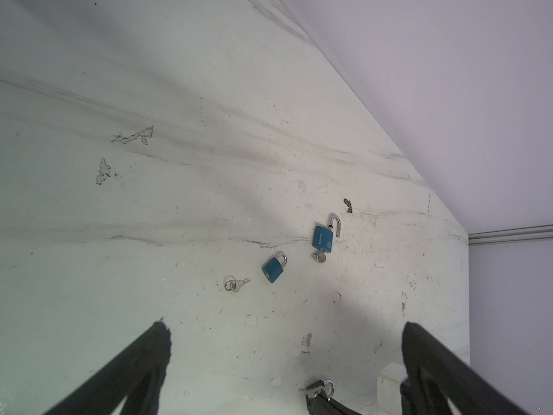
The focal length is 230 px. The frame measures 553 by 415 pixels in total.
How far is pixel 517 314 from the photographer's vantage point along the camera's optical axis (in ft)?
2.11

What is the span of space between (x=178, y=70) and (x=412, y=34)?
18.07 inches

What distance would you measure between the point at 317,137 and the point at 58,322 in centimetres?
43.5

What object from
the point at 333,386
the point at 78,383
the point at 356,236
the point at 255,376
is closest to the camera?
the point at 78,383

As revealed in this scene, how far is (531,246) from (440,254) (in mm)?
323

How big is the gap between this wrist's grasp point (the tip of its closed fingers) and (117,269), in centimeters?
23.3

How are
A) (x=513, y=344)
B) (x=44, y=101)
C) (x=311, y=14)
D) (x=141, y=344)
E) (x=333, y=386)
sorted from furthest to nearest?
(x=513, y=344)
(x=311, y=14)
(x=333, y=386)
(x=44, y=101)
(x=141, y=344)

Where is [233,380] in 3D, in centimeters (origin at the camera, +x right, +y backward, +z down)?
(-5.2, -29.2, 19.7)

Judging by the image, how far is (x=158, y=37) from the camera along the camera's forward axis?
327 mm

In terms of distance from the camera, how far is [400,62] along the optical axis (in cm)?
50.4

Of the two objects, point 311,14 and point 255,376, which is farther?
point 311,14

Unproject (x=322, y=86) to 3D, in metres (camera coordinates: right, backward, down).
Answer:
(0.102, -0.503, -0.248)

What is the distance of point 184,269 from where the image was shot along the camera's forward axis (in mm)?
287

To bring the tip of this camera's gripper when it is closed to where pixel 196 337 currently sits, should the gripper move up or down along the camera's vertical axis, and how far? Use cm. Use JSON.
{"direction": "down", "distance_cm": 9.2}

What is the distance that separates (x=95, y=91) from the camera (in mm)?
275

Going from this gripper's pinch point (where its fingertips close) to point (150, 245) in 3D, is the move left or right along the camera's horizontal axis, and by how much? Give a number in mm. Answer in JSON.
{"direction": "left", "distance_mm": 147}

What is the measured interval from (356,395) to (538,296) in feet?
2.17

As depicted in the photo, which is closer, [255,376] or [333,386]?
[255,376]

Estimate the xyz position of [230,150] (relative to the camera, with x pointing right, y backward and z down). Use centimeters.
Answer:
(-6.7, -35.3, -8.0)

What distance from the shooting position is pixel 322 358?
36.7 centimetres

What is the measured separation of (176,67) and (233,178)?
0.16m

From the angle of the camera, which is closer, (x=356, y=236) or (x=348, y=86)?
(x=356, y=236)

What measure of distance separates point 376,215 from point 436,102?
0.30 meters

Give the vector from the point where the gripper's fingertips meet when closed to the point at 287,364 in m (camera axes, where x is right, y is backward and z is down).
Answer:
(0.012, -0.239, 0.158)

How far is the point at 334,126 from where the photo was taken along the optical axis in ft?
1.64

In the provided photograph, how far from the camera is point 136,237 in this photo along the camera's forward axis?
268 millimetres

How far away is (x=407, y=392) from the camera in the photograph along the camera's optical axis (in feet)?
0.62
